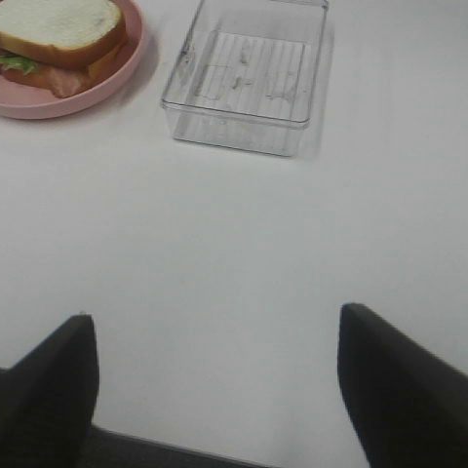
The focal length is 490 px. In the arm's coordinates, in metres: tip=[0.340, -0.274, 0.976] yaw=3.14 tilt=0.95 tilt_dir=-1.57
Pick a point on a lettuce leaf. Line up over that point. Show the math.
Lettuce leaf: pixel (17, 62)
Going straight down, the gripper lands at: (205, 465)
Gap right in the picture ~ -0.182 m
Gap up in the picture ~ 0.352 m
Picture right, in the arm's axes = (cos(yaw), sin(yaw)) = (cos(3.14), sin(3.14)) = (-1.000, 0.002)
Picture up, in the arm's axes = (-sin(yaw), cos(yaw)) = (-0.002, -1.000)
Move = gap right * picture right + gap up * picture up = -0.182 * (-1.000, 0.002) + 0.352 * (-0.002, -1.000) = (0.181, -0.352) m
New position = tip + move = (0.340, -0.274) + (0.181, -0.352) = (0.521, -0.626) m
Distance to move = sqrt(0.181**2 + (-0.352)**2) = 0.396 m
Lined up before the move (within 0.02 m)? 0.396 >= 0.02, so no
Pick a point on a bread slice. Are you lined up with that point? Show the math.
Bread slice: pixel (59, 33)
Going straight down, the gripper lands at: (205, 465)
Gap right in the picture ~ -0.137 m
Gap up in the picture ~ 0.364 m
Picture right, in the arm's axes = (cos(yaw), sin(yaw)) = (cos(3.14), sin(3.14)) = (-1.000, 0.002)
Picture up, in the arm's axes = (-sin(yaw), cos(yaw)) = (-0.002, -1.000)
Move = gap right * picture right + gap up * picture up = -0.137 * (-1.000, 0.002) + 0.364 * (-0.002, -1.000) = (0.136, -0.364) m
New position = tip + move = (0.340, -0.274) + (0.136, -0.364) = (0.476, -0.638) m
Distance to move = sqrt(0.136**2 + (-0.364)**2) = 0.389 m
Lined up (within 0.02 m)? 0.389 >= 0.02, so no
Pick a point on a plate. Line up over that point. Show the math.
Plate: pixel (6, 97)
Going straight down, the gripper lands at: (205, 465)
Gap right in the picture ~ -0.194 m
Gap up in the picture ~ 0.326 m
Picture right, in the arm's axes = (cos(yaw), sin(yaw)) = (cos(3.14), sin(3.14)) = (-1.000, 0.002)
Picture up, in the arm's axes = (-sin(yaw), cos(yaw)) = (-0.002, -1.000)
Move = gap right * picture right + gap up * picture up = -0.194 * (-1.000, 0.002) + 0.326 * (-0.002, -1.000) = (0.193, -0.326) m
New position = tip + move = (0.340, -0.274) + (0.193, -0.326) = (0.533, -0.600) m
Distance to move = sqrt(0.193**2 + (-0.326)**2) = 0.379 m
Lined up before the move (within 0.02 m)? 0.379 >= 0.02, so no
